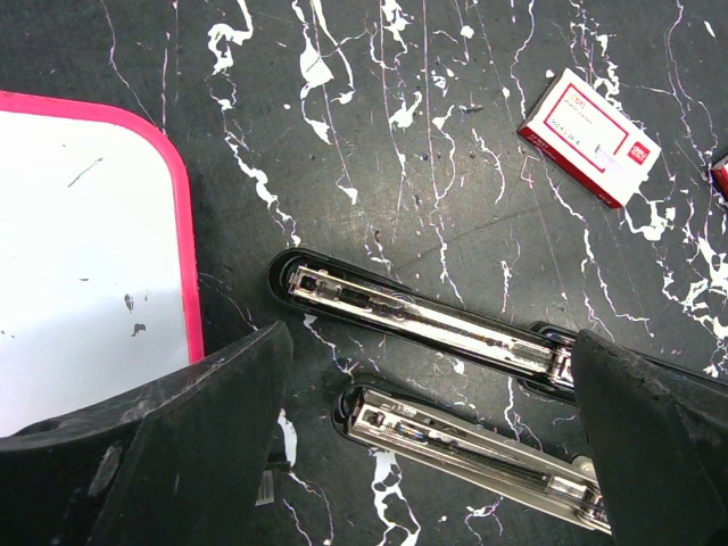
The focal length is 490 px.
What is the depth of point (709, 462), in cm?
7.3
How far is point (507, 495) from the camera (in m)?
0.242
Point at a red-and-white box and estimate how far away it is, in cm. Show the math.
Position in the image: (579, 130)
Edges: (542, 99), (642, 181)
Apparent span = sqrt((642 - 542)**2 + (181 - 99)**2) = 129 px
Real span ~ 6.9 cm
Distance from the camera = focal length * real span / apparent span = 490 * 6.9 / 129 = 26.2 cm
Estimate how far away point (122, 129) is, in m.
0.169
